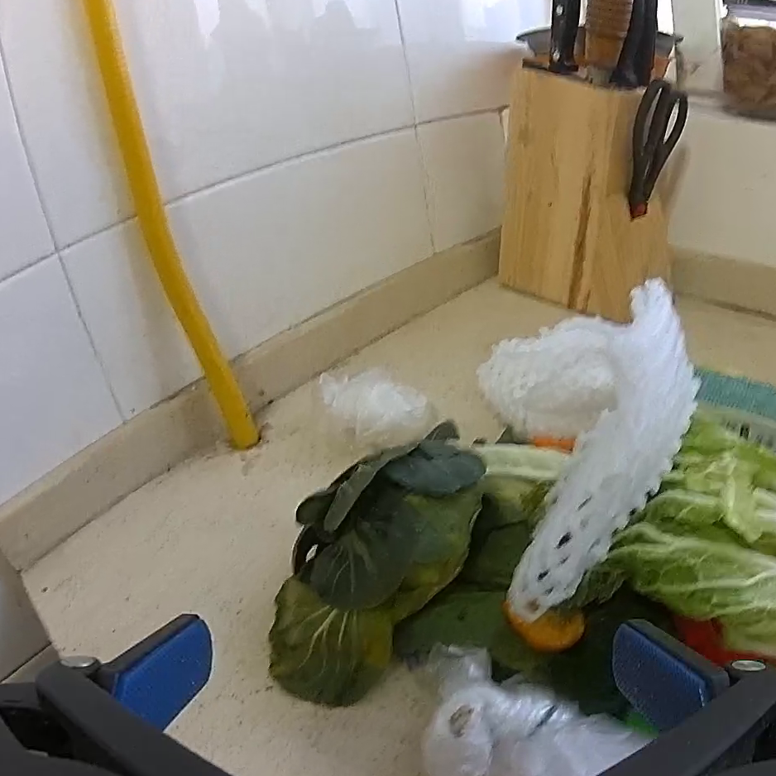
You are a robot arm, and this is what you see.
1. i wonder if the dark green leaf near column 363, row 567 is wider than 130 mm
no
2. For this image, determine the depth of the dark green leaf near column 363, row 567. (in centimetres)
24.4
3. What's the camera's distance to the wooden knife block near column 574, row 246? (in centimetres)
47.3
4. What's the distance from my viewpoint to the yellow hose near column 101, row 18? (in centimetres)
25.6
